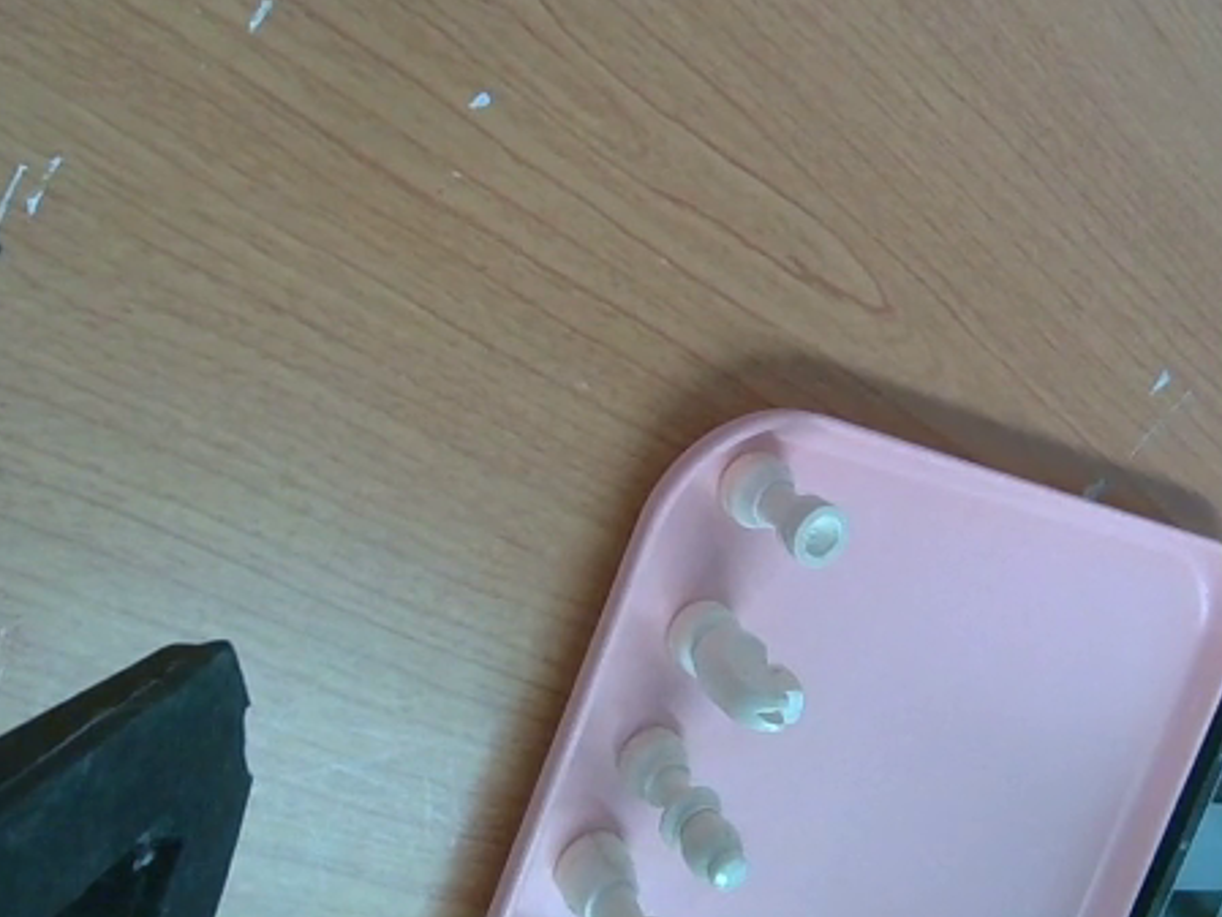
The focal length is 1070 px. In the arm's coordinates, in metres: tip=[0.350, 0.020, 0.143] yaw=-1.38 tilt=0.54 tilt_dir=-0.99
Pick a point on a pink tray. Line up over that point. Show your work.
Pink tray: pixel (1016, 648)
Where the gripper would land: (413, 367)
Offset right in the image ≈ 0.160 m
Offset up in the image ≈ -0.104 m
Image right, in the arm's axes = (cos(yaw), sin(yaw)) = (cos(-1.38), sin(-1.38)) = (0.190, -0.982)
Image up, in the arm's axes = (-sin(yaw), cos(yaw)) = (0.982, 0.190)
Move = offset right × image right + offset up × image up = 0.160 × (0.190, -0.982) + (-0.104) × (0.982, 0.190) = (-0.072, -0.177) m
New position = tip + move = (0.350, 0.020) + (-0.072, -0.177) = (0.278, -0.157) m
Distance to move = √((-0.072)² + (-0.177)²) = 0.191 m
Lined up to begin with (within 0.02 m)? 0.191 ≥ 0.02, so no
